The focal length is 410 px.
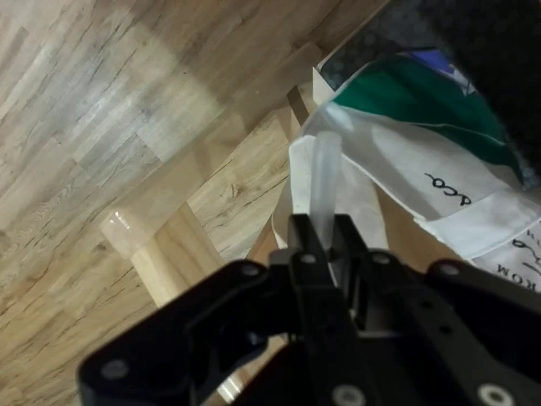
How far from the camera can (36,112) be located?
1366mm

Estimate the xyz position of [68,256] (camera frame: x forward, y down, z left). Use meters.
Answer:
(1.621, 0.214, 0.812)

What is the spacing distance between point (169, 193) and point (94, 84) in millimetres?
1147

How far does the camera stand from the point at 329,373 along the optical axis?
0.07 metres

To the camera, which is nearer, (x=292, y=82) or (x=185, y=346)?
(x=185, y=346)

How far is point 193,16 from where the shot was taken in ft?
3.68

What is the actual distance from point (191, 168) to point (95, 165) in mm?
1216

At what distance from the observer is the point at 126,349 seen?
88 mm

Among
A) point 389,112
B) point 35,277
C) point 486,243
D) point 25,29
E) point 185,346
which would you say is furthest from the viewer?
point 35,277

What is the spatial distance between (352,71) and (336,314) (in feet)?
1.85

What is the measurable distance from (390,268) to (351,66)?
0.53 metres

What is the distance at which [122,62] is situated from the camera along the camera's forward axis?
1225mm

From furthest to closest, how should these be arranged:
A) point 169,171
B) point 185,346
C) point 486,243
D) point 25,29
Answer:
point 25,29 > point 169,171 > point 486,243 > point 185,346

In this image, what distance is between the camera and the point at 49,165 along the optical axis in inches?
57.11

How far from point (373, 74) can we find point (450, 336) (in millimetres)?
410

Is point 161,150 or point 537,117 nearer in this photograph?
point 537,117

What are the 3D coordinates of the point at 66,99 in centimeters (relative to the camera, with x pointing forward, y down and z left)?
(132.0, -33.9, 66.7)

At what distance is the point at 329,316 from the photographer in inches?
3.74

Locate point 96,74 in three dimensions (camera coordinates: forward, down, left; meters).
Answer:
(1.258, -0.400, 0.542)

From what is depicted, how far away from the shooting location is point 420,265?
0.58m

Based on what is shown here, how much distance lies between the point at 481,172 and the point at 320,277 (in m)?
0.32

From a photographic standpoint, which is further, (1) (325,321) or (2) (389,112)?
(2) (389,112)

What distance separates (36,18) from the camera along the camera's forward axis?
122.3 cm
